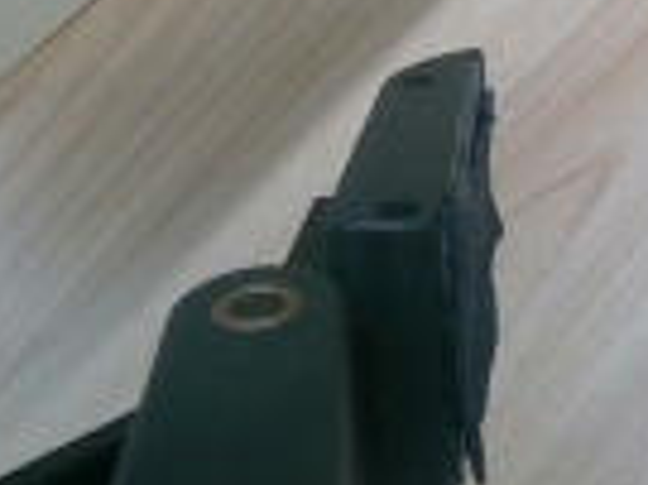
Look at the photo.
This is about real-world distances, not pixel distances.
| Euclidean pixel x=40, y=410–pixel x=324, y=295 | 0.119 m |
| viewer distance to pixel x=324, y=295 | 0.080 m |
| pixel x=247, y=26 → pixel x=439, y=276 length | 0.123 m |
